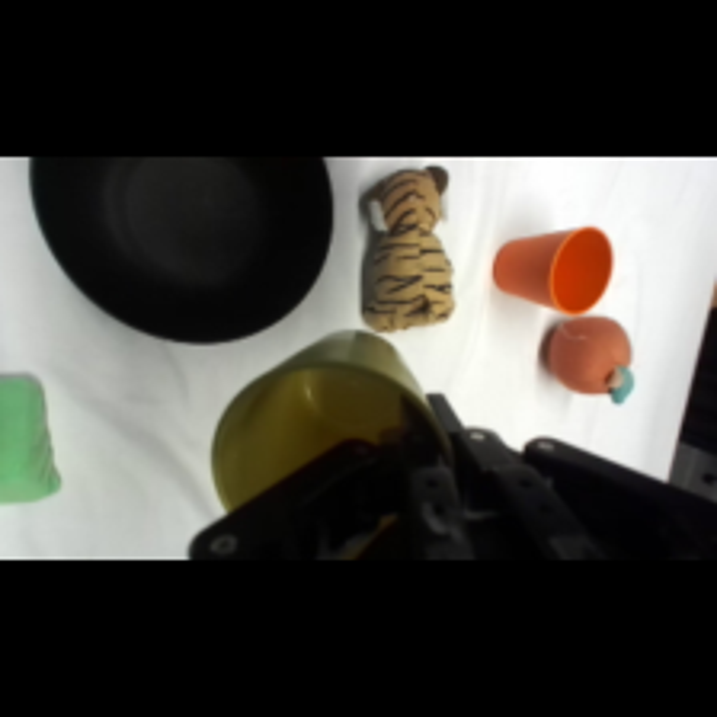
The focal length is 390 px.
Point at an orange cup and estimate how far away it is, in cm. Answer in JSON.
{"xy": [568, 273], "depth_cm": 40.2}
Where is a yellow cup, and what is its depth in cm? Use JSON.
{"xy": [353, 385], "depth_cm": 19.4}
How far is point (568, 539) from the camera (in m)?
0.074
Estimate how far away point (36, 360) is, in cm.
28.0
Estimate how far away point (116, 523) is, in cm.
33.5
